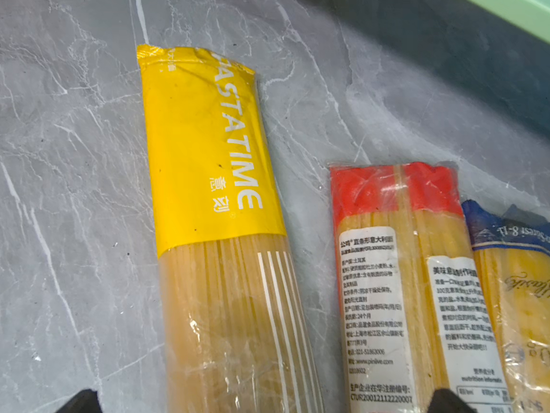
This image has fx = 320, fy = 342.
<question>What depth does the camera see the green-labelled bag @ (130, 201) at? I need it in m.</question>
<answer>I can't see the green-labelled bag here.</answer>
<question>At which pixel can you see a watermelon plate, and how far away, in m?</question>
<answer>I can't see the watermelon plate here.</answer>
<question>Depth estimate for the yellow Pastatime bag @ (218, 192), please. I need it in m.</question>
<answer>0.193 meters.</answer>
